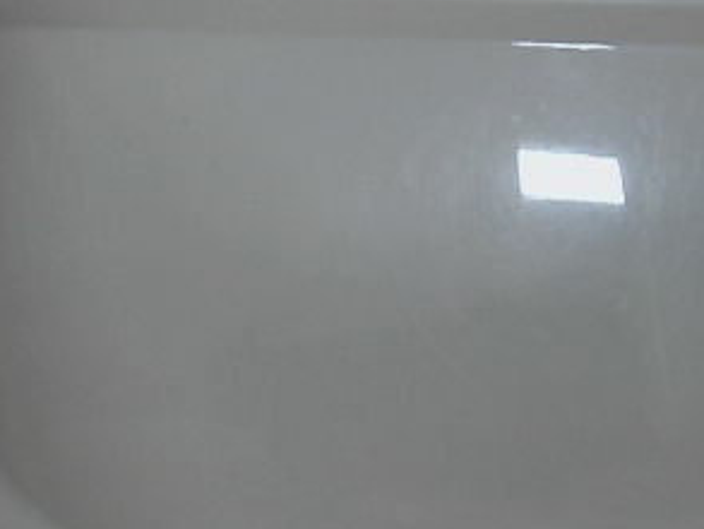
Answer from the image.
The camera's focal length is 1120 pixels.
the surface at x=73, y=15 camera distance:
25.6 cm
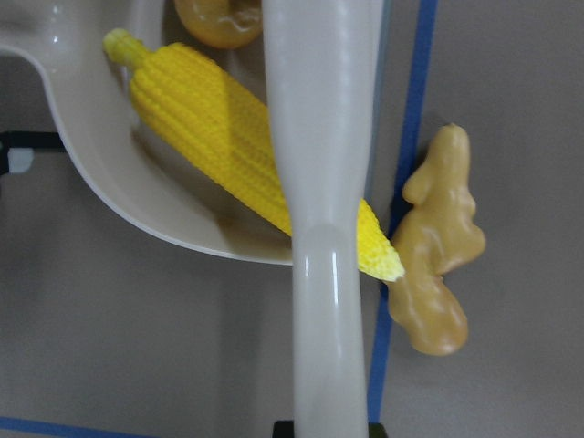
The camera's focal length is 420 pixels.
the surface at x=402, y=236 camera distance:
24.5 cm
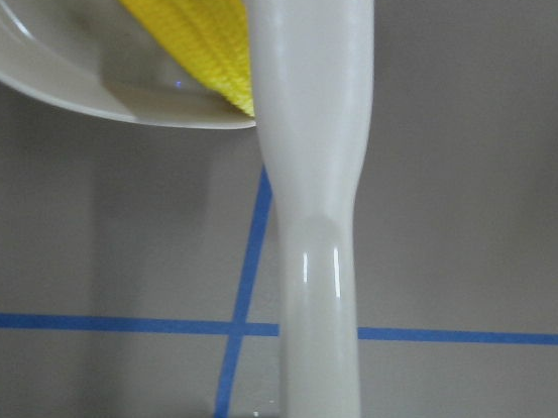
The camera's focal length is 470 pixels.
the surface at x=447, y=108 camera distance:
29.9 cm
